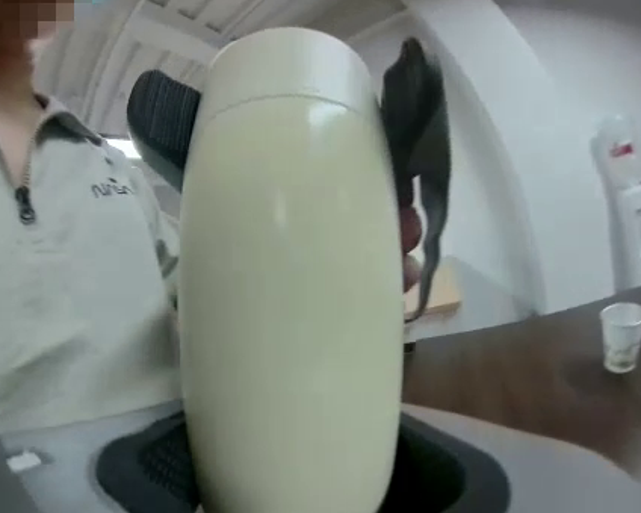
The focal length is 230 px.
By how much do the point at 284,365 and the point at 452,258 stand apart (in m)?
1.824

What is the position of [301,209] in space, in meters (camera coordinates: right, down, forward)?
(-0.005, -0.012, 0.057)

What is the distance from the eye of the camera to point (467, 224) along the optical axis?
4.925 ft

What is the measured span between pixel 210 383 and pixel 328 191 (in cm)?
6.0

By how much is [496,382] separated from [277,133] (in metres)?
0.493

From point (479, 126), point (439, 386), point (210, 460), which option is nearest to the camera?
point (210, 460)

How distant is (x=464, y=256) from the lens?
1544 mm

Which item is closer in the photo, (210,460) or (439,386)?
(210,460)

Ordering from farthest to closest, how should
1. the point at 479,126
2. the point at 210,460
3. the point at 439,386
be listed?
the point at 479,126
the point at 439,386
the point at 210,460

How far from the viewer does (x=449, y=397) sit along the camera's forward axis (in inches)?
13.46

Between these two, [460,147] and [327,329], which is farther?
[460,147]

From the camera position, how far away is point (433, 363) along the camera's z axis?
0.462m

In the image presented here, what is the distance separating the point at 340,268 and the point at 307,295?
0.011 meters

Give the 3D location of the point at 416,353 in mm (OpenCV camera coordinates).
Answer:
(250, 240, 530)

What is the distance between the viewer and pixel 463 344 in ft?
1.578

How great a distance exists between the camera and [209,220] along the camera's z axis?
56 millimetres

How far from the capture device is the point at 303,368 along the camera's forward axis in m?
0.050

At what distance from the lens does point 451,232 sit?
5.138ft

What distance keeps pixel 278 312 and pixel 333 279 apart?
16 mm

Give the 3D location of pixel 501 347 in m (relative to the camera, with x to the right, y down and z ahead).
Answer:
(0.397, 0.181, 0.405)

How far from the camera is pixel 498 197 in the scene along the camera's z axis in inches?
53.94
